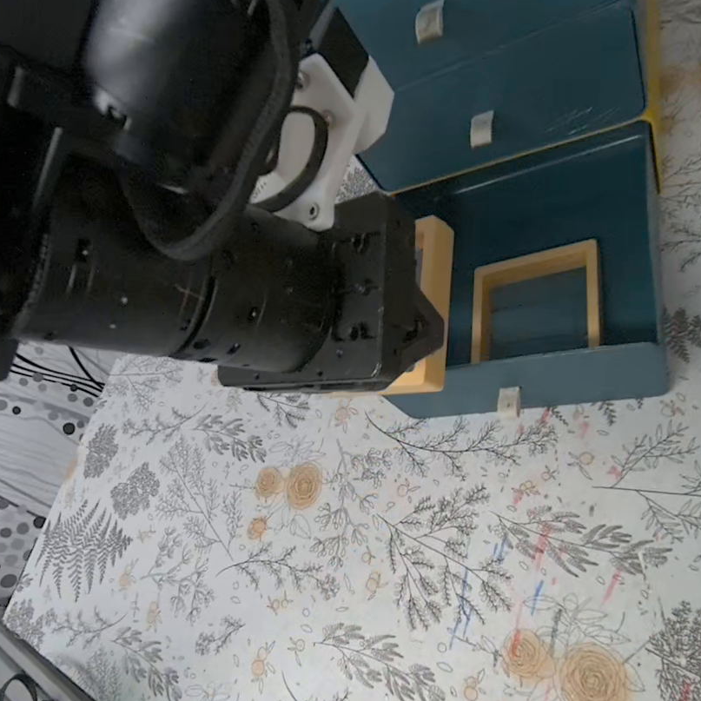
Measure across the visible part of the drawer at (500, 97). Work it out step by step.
Real size ≈ 6.8 cm
Edge pixels: (487, 54), (518, 154)
Apparent size = √((518 − 487)² + (154 − 54)²) = 105 px
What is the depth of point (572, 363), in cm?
34.7
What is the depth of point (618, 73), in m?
0.33
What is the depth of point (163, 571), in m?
0.55
